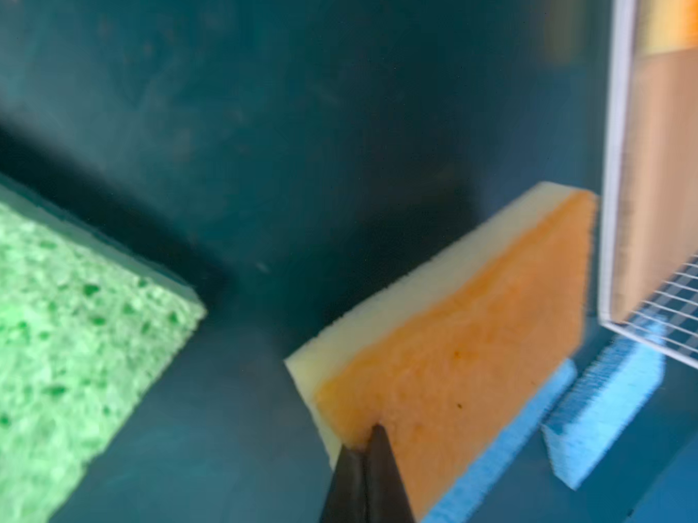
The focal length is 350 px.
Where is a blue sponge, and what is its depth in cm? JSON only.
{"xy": [618, 383], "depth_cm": 24.8}
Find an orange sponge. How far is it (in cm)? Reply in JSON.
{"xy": [435, 360], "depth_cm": 10.0}
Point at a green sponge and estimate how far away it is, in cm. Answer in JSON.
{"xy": [19, 341], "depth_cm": 6.9}
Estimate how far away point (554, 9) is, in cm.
13.9
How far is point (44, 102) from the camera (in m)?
0.076
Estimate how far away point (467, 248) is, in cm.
11.6
